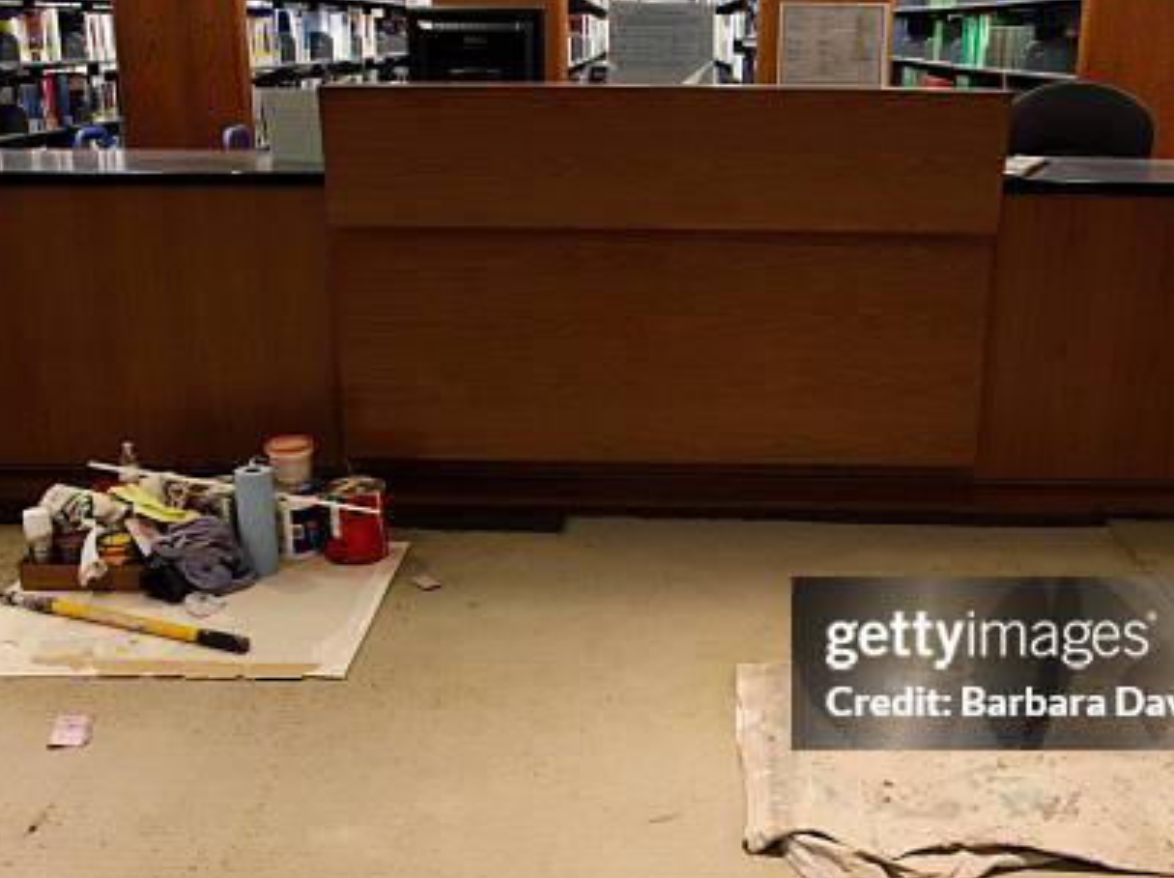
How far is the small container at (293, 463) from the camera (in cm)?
298.2
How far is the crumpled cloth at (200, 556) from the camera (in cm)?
276.2
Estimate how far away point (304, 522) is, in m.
2.952
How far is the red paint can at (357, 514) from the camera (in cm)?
293.2
